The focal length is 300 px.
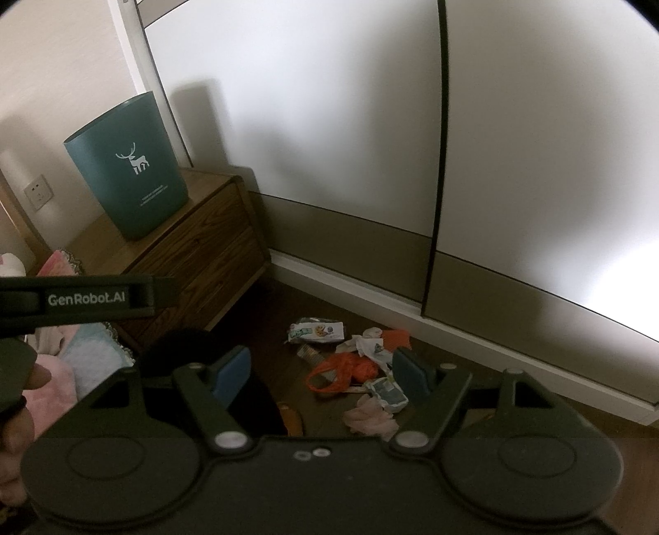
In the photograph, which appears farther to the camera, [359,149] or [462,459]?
[359,149]

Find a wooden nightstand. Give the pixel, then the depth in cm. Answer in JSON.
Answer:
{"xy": [206, 247], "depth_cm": 75.3}

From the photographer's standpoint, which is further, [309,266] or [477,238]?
[309,266]

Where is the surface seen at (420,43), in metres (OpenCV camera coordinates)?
(0.150, -0.358, 0.348)

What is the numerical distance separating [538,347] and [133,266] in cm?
94.7

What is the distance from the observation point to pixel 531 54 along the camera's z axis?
25.0 cm

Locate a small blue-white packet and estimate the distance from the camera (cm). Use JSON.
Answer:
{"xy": [389, 393], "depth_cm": 72.7}

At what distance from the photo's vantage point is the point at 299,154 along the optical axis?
26.52 inches

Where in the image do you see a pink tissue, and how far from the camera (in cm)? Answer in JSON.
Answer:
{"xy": [368, 415], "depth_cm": 68.0}

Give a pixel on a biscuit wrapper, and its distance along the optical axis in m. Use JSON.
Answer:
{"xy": [316, 331], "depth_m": 0.870}

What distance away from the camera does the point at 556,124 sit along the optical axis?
29.6 centimetres

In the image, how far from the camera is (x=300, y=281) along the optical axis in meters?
1.000

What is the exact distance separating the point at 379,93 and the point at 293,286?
2.344ft

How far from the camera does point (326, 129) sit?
0.578 metres

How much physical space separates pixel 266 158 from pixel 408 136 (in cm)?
39.4

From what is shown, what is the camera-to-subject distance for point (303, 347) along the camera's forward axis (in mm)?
866

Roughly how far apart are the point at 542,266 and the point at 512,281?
78 mm

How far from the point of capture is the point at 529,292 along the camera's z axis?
51.6 cm

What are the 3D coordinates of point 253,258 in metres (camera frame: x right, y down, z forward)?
(-0.205, -0.065, 0.919)

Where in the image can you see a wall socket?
[37, 191]

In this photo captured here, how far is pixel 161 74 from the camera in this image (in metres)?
0.707

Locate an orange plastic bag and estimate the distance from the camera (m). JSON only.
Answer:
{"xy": [346, 370], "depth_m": 0.784}

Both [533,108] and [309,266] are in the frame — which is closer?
[533,108]
